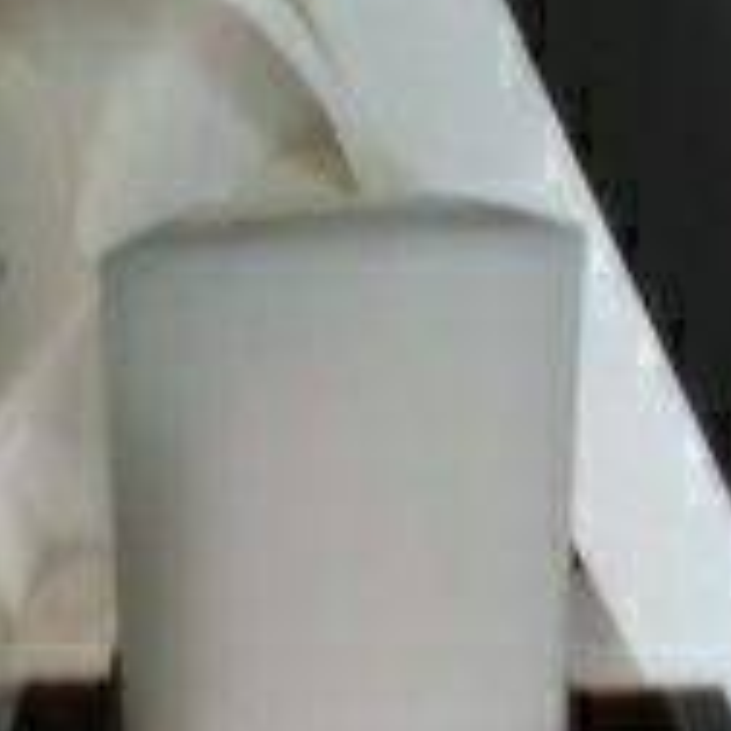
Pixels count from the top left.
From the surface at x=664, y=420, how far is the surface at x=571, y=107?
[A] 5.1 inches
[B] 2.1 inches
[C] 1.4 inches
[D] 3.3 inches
[C] 1.4 inches
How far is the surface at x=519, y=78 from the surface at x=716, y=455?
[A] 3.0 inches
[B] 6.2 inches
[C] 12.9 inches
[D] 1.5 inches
[A] 3.0 inches
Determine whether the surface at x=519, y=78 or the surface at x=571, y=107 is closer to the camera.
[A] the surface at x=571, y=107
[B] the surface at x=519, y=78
[B] the surface at x=519, y=78
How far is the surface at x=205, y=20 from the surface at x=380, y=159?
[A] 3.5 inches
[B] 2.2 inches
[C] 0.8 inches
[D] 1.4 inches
[D] 1.4 inches
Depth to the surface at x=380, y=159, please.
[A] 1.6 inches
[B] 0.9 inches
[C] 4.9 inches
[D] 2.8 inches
[C] 4.9 inches
